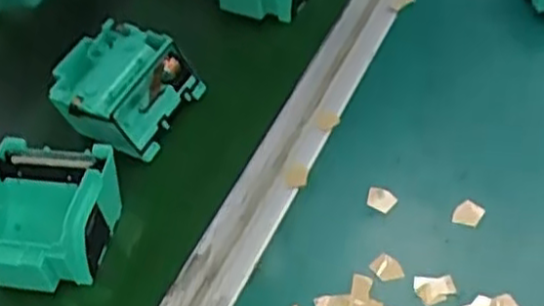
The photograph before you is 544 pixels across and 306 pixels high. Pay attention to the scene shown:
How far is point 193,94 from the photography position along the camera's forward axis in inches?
19.67

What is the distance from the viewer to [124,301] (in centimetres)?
41.3

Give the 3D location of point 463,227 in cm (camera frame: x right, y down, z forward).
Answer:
(10.7, 4.2, 41.2)

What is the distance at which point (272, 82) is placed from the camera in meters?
0.510

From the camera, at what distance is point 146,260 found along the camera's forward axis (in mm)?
431

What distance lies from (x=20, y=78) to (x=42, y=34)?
0.182 feet

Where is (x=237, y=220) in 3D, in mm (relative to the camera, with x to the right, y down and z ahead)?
(-20, 39, 431)

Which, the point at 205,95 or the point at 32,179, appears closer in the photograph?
the point at 32,179

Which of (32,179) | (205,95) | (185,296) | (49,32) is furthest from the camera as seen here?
(49,32)

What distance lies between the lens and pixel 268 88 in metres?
0.507

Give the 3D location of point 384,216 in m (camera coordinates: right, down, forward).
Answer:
(0.065, 0.037, 0.426)

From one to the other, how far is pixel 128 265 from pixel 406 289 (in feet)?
0.527

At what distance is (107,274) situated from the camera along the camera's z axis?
426mm

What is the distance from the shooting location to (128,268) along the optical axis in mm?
429

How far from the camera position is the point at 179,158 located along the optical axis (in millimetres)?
481

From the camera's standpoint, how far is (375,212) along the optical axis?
1.402 ft

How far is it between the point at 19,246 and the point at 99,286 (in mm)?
50

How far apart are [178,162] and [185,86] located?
0.054 metres

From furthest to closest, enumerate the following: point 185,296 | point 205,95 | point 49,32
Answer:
point 49,32
point 205,95
point 185,296

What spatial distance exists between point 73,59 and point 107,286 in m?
0.163

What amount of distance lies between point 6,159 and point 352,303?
0.224 meters

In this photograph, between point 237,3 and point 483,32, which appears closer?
point 483,32

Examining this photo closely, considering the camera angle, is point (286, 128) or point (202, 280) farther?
point (286, 128)
